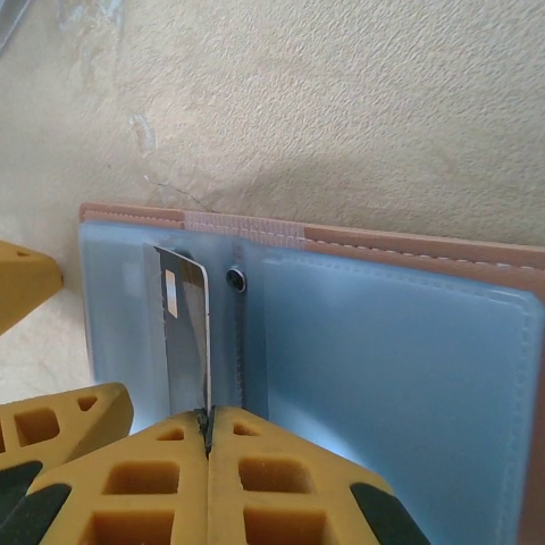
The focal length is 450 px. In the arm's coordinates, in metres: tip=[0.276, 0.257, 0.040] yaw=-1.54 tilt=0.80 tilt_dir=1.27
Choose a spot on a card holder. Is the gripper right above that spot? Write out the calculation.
Card holder: pixel (393, 341)
Going straight down, the gripper lands at: (287, 386)
Gap right in the picture ≈ 0.026 m
Gap up in the picture ≈ 0.020 m
Picture right, in the arm's axes = (cos(yaw), sin(yaw)) = (cos(-1.54), sin(-1.54)) = (0.031, -1.000)
Picture up, in the arm's axes = (-sin(yaw), cos(yaw)) = (1.000, 0.031)
Move = gap right · picture right + gap up · picture up = 0.026 · (0.031, -1.000) + 0.020 · (1.000, 0.031) = (0.021, -0.025) m
Goal = tip + move = (0.276, 0.257) + (0.021, -0.025) = (0.297, 0.232) m
Length of the move = √(0.021² + (-0.025)²) = 0.033 m
Lined up (within 0.02 m)? 0.033 ≥ 0.02, so no
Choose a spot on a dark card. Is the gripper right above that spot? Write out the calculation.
Dark card: pixel (185, 329)
Going straight down, the gripper lands at: (287, 386)
Gap right in the picture ≈ -0.030 m
Gap up in the picture ≈ 0.009 m
Picture right, in the arm's axes = (cos(yaw), sin(yaw)) = (cos(-1.54), sin(-1.54)) = (0.031, -1.000)
Picture up, in the arm's axes = (-sin(yaw), cos(yaw)) = (1.000, 0.031)
Move = gap right · picture right + gap up · picture up = -0.030 · (0.031, -1.000) + 0.009 · (1.000, 0.031) = (0.008, 0.030) m
Goal = tip + move = (0.276, 0.257) + (0.008, 0.030) = (0.284, 0.287) m
Length of the move = √(0.008² + 0.030²) = 0.031 m
Lined up (within 0.02 m)? 0.031 ≥ 0.02, so no
